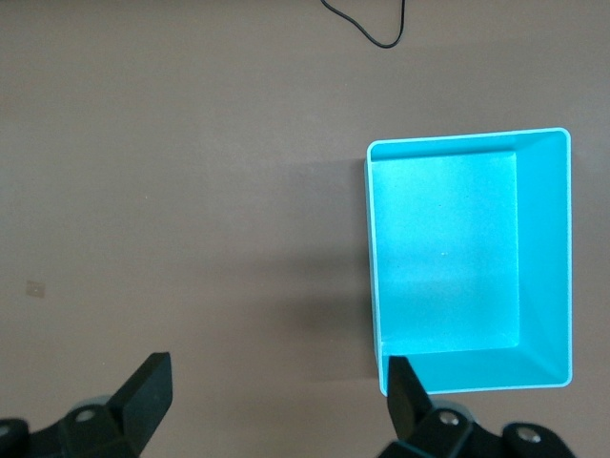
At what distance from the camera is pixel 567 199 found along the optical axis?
43.4cm

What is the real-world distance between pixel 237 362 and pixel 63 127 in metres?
0.436

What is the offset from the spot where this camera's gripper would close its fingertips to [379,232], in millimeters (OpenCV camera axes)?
(117, -57, 380)

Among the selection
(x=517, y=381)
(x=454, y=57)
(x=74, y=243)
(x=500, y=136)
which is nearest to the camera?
(x=500, y=136)

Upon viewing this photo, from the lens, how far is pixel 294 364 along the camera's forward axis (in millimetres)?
563

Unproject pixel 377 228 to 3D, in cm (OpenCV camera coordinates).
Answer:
(10.4, -0.3, 54.3)

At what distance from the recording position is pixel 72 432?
98 millimetres

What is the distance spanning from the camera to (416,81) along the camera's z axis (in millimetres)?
523

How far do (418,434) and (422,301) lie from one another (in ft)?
1.560

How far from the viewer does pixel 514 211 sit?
21.07 inches

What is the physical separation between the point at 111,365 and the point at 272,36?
0.551 m

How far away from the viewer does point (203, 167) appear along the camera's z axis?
1.772ft

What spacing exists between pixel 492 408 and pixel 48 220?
73.6 cm

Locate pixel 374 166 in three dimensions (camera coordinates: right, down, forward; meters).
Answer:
(0.097, -0.093, 0.535)

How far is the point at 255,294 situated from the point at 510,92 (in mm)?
471

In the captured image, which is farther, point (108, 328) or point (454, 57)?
point (108, 328)

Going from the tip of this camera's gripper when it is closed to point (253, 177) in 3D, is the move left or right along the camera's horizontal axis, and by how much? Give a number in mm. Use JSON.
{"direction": "left", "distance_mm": 69}

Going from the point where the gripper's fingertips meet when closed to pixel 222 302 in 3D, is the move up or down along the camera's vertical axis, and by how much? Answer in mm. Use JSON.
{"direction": "down", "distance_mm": 50}

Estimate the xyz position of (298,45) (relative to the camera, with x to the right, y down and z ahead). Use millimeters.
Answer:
(-12, -263, 522)

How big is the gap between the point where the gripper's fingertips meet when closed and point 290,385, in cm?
44.0

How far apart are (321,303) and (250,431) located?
0.769 feet

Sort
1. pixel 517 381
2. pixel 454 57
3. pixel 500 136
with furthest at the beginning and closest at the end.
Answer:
pixel 454 57
pixel 517 381
pixel 500 136

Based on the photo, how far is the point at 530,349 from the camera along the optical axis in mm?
525

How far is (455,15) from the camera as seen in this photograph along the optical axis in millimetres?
514

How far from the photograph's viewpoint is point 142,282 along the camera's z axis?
55.7cm

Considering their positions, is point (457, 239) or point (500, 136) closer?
point (500, 136)

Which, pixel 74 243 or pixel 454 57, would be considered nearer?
pixel 454 57
